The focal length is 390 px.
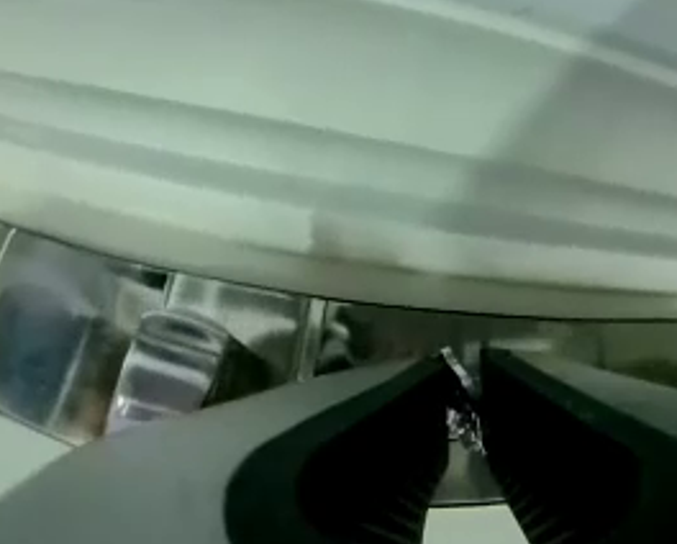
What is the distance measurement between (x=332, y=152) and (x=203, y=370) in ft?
0.257

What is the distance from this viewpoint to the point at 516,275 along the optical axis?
131 mm

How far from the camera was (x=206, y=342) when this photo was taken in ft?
0.278

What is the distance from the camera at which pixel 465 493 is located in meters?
0.113

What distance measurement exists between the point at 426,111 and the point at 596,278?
91 millimetres

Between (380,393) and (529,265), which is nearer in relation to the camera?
(380,393)

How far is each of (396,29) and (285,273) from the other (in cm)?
10.0

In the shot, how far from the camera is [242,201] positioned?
128 millimetres

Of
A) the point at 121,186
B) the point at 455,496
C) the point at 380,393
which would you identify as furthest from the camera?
the point at 121,186

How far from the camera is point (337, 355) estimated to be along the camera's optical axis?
0.412ft

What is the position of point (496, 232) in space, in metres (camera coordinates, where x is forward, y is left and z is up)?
(0.121, -0.051, 0.012)

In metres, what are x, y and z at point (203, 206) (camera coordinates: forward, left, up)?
(0.133, 0.046, 0.021)

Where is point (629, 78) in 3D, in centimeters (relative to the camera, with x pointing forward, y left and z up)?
(11.9, -12.2, 7.9)

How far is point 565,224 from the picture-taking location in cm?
11.8

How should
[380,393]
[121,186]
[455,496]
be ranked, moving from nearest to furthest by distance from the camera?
[380,393] < [455,496] < [121,186]

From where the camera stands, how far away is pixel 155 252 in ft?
0.469

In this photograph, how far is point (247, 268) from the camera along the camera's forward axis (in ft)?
0.464

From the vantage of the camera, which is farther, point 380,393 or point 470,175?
point 470,175

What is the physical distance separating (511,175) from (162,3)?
0.156 meters

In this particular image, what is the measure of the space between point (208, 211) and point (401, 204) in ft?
0.213

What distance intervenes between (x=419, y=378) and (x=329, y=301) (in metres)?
0.043

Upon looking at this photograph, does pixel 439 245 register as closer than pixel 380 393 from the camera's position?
No

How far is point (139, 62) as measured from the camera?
0.135 m
